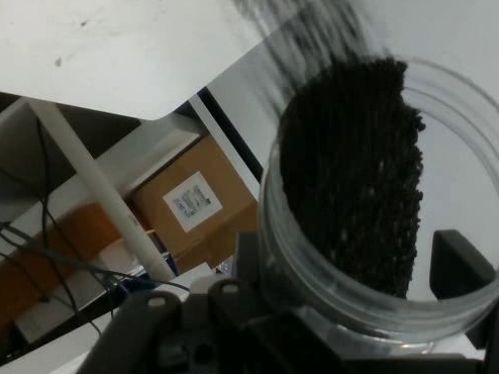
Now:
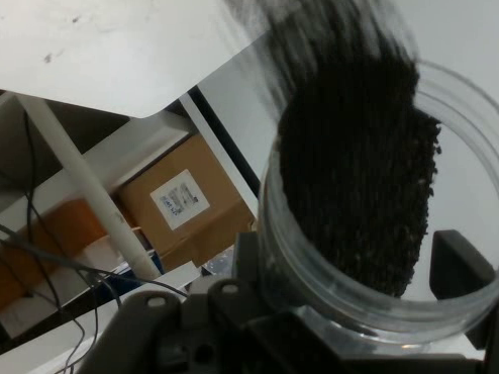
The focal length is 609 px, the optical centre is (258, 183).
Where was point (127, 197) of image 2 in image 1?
[141, 200]
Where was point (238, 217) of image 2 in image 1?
[251, 218]
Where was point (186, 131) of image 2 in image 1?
[197, 134]
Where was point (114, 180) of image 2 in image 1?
[127, 184]
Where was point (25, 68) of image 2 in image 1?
[36, 72]
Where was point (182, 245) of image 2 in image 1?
[196, 247]
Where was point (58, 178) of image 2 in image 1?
[71, 183]
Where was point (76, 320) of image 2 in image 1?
[92, 323]
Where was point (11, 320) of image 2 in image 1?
[29, 325]
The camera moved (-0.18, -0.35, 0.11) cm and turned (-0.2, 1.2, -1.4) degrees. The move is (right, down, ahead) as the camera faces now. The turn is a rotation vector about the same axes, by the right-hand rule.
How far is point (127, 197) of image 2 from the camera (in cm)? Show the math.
Match in image 1: (141, 200)
Lens distortion: small
Without the rotation = (141, 200) rotated by (0.2, -1.2, 1.4) degrees = (127, 195)
Shift in y = 195 − 197 = -2 px, too small to triangulate
Estimated depth ≈ 131.3 cm
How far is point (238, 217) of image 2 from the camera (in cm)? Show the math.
Match in image 1: (251, 218)
Lens distortion: small
Without the rotation = (251, 218) rotated by (0.2, -1.2, 1.4) degrees = (237, 216)
Shift in x = 237 − 238 = -1 px, too small to triangulate
Estimated depth ≈ 125.9 cm
